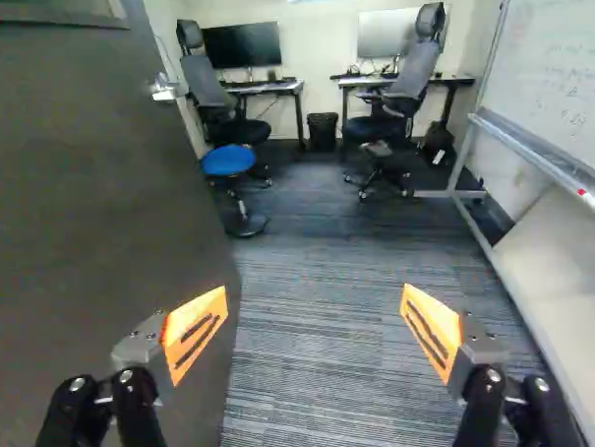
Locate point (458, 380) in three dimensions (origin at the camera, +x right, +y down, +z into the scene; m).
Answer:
(0.079, 0.077, 0.105)

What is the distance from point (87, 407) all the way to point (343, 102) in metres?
3.042

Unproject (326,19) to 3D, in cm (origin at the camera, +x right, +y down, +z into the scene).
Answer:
(28.5, -200.8, 241.5)

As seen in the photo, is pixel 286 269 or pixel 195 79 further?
pixel 195 79

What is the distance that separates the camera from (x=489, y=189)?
1.707 m

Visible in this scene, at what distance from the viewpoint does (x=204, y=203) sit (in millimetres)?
908

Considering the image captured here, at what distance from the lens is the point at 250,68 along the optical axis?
2766mm

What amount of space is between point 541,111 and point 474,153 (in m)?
1.165

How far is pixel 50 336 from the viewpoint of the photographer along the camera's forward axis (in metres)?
0.319

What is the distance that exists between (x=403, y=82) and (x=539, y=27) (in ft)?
2.821

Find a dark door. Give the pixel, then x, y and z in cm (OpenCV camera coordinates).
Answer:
[95,209], at (-34.9, -2.4, 42.8)

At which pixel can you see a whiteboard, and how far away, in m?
(567,82), 0.802 m

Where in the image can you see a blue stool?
[227, 160]

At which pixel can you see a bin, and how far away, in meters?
[322, 130], 2.808 meters

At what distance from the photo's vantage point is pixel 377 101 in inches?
79.32

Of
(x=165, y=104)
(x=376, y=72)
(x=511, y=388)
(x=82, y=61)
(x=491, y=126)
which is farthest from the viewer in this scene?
(x=376, y=72)

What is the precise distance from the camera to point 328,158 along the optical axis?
2777mm

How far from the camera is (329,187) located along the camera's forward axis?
219.6cm

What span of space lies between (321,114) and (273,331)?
99.27 inches

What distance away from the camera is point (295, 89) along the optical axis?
2384 mm

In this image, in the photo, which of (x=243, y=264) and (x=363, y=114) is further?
(x=363, y=114)
